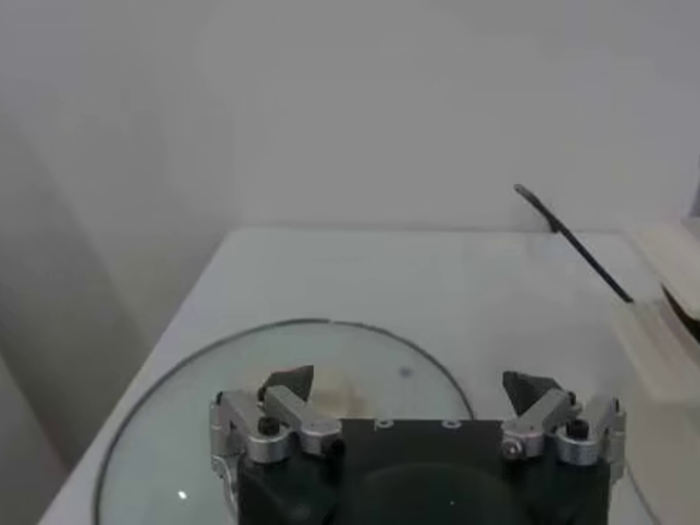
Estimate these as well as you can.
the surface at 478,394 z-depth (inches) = 15.3
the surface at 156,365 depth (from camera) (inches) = 16.9
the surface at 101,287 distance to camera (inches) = 28.4
